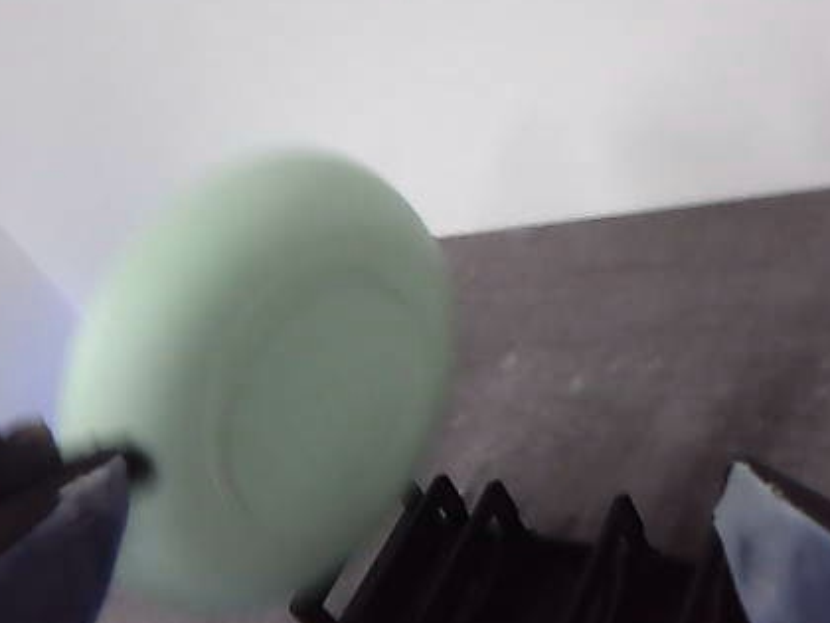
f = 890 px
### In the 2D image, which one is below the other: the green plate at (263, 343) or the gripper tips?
the gripper tips

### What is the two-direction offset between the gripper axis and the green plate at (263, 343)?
left by 6.0 centimeters; down by 6.2 centimeters

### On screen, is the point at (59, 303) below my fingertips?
no

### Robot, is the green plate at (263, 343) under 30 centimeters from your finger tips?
yes

